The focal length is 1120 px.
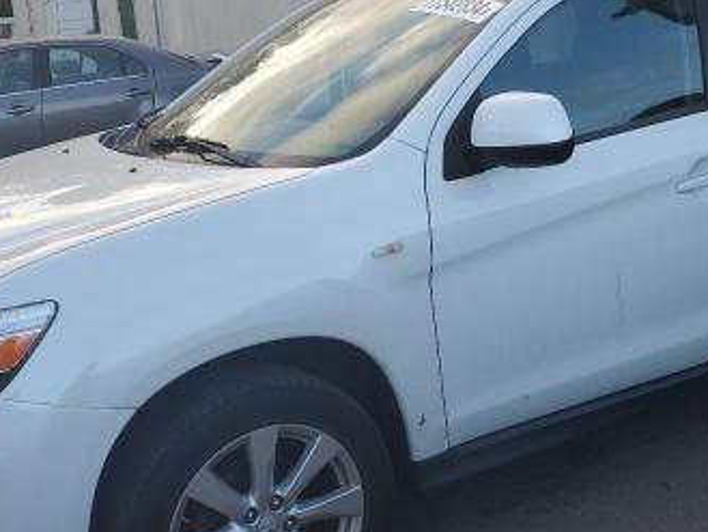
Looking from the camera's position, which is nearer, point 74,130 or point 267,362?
point 267,362

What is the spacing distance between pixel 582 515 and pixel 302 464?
1.18 m

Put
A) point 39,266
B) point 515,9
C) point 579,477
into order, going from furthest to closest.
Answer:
1. point 579,477
2. point 515,9
3. point 39,266

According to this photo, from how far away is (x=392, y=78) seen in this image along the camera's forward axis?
10.7ft

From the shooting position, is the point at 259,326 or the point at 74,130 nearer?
the point at 259,326

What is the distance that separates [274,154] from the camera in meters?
3.23

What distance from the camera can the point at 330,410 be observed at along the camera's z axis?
2817 mm

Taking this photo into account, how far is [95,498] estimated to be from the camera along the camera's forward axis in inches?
103

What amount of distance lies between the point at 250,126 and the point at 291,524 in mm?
1295

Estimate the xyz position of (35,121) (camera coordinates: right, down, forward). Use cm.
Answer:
(-286, -130, 1017)

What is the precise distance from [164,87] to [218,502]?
834 centimetres

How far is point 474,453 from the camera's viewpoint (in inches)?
123

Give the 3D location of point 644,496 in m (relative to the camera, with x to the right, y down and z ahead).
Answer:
(0.96, 0.76, 3.66)

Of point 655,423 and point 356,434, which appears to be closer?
point 356,434

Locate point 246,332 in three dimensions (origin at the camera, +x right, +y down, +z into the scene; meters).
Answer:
(-0.26, 0.16, 2.68)

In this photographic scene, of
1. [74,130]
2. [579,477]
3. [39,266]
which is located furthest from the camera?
[74,130]

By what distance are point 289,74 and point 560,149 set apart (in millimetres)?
1110

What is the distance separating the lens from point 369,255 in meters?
2.86

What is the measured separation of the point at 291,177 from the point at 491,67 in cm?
67

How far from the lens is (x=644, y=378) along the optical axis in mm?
3431

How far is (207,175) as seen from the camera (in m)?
3.13

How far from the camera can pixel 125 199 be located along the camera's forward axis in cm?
301

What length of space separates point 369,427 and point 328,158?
740mm
